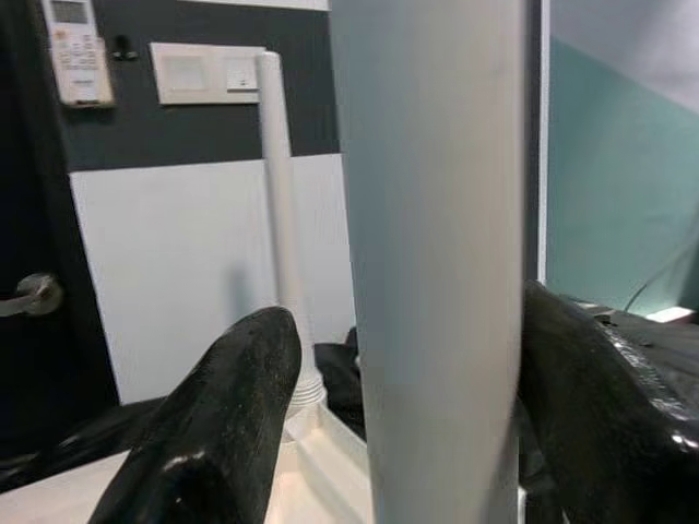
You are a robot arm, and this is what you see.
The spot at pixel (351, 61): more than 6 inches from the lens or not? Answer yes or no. no
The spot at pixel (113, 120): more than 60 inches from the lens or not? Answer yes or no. no
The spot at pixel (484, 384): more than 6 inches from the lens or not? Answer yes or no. no
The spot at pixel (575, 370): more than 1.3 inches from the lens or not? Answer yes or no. yes
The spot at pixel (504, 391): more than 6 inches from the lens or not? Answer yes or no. no
